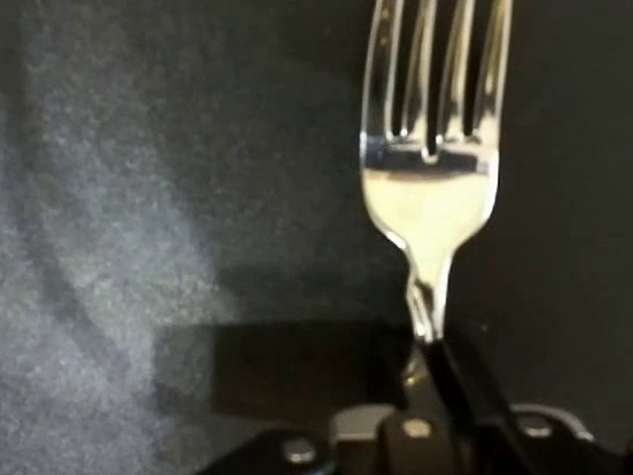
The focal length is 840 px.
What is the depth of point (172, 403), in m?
0.176
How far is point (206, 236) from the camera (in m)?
0.170
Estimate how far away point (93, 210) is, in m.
0.168
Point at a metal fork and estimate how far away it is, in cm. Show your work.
Pixel: (431, 160)
Opposite edges: (362, 132), (498, 143)
Apparent span = √((498 - 362)² + (143 - 132)²) = 136 px
True span ≈ 2.6 cm
Distance = focal length × true span / apparent span = 840 × 2.6 / 136 = 16.1 cm
